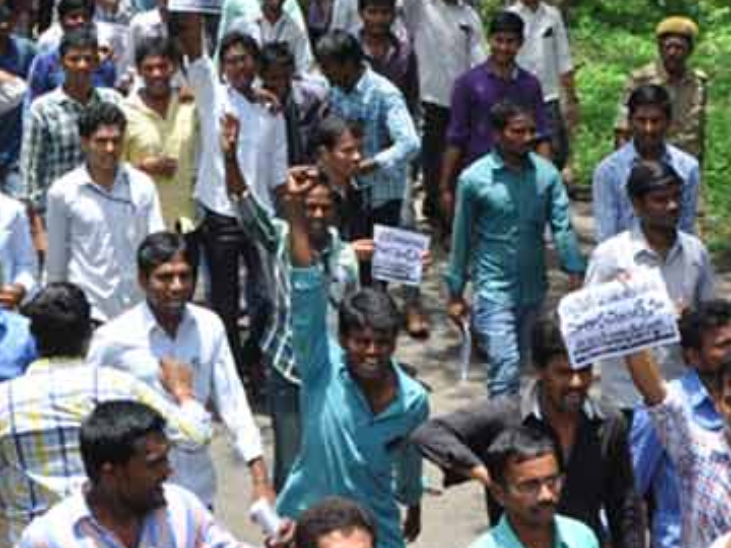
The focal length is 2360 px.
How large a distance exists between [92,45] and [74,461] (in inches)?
167

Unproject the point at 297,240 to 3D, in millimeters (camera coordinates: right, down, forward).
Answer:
(-257, -126, 8910)

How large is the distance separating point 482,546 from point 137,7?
10.4 m

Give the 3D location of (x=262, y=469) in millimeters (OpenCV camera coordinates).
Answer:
(-345, 659, 7931)

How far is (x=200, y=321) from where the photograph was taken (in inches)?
325

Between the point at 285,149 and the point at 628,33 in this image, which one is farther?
the point at 628,33

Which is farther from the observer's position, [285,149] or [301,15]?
[301,15]

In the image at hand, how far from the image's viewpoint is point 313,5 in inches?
628

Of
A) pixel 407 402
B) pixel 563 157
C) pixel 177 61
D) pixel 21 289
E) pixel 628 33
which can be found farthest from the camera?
pixel 628 33

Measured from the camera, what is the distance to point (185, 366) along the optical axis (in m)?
8.16

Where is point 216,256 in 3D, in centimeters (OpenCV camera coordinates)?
(-74, -9, 1169)

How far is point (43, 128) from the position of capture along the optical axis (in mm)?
11211

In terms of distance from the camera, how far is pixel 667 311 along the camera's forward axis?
768cm

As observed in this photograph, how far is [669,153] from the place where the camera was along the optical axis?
10396mm

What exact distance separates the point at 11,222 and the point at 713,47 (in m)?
12.2

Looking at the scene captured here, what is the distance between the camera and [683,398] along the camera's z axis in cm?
745

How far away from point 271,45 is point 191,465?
444 centimetres

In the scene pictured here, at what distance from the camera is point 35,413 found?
7.28 meters

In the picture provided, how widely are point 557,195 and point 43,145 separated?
2.58 meters

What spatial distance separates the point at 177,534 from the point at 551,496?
3.40ft

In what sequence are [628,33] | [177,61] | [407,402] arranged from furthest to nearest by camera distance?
[628,33], [177,61], [407,402]

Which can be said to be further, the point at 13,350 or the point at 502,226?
the point at 502,226

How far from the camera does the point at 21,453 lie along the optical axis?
730 centimetres
